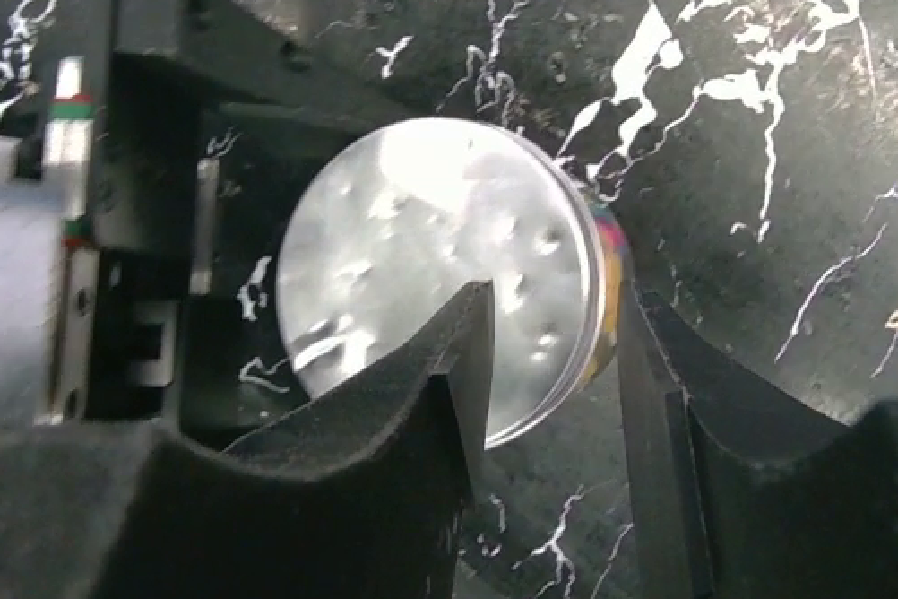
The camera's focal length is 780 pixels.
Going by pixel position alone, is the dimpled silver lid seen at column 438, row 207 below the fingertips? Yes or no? No.
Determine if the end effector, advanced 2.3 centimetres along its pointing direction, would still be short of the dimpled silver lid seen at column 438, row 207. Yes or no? yes
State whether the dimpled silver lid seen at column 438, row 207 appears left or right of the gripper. The dimpled silver lid seen at column 438, row 207? left.
